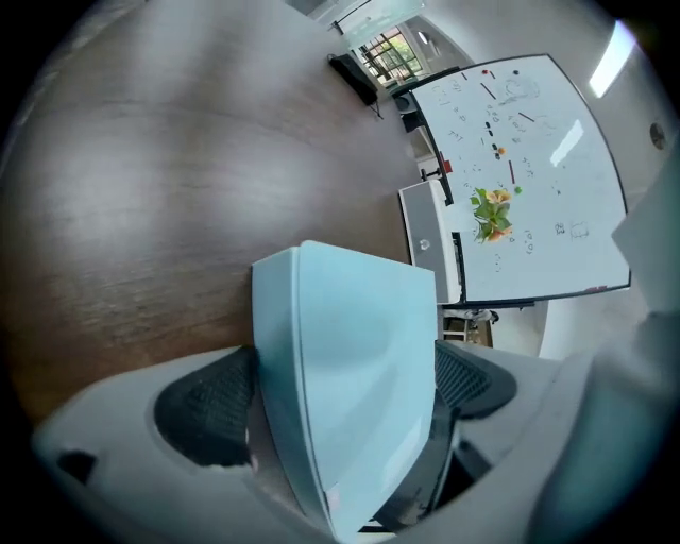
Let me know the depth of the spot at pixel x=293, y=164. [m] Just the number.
0.12
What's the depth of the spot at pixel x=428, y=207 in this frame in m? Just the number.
0.28
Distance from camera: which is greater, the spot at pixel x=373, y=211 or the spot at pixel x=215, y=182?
spot at pixel x=373, y=211
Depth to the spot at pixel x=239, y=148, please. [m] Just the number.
0.09
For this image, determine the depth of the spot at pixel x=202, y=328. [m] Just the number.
0.07
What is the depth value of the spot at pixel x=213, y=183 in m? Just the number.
0.08
